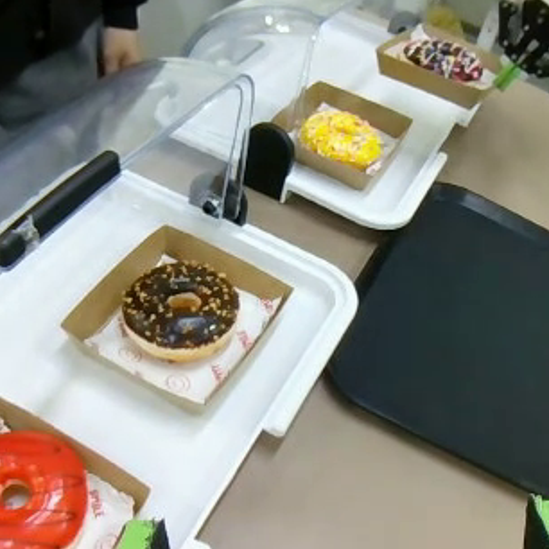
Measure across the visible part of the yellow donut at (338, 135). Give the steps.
Actual size ≈ 8.8 cm
Edges: (304, 124), (379, 149)
Size in the image = √((379 - 304)² + (149 - 124)²) = 79 px
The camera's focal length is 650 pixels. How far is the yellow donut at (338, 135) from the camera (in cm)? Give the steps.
Depth = focal length × actual size / size in the image = 650 × 8.8 / 79 = 72.4 cm
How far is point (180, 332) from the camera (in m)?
0.489
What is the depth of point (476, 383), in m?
0.561
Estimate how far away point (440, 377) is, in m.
0.556
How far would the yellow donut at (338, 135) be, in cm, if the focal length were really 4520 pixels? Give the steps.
Depth = focal length × actual size / size in the image = 4520 × 8.8 / 79 = 503.5 cm
